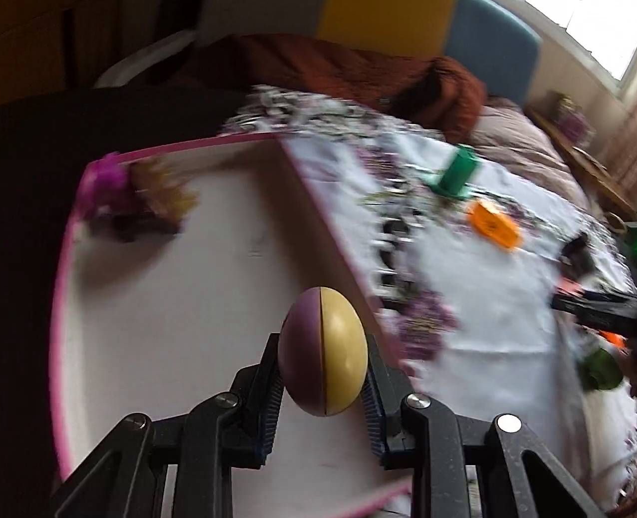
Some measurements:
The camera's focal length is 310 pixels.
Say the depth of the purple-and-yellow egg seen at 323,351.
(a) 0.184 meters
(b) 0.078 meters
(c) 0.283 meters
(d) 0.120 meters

b

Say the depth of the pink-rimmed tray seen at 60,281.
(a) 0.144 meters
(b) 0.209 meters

a

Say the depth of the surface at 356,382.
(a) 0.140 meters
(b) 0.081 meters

b

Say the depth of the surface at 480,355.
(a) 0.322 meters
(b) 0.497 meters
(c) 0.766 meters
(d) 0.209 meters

d

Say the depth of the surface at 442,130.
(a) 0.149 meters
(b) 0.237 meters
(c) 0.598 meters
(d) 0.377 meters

c

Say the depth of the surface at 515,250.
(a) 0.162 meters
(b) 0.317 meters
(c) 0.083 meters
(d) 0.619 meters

b

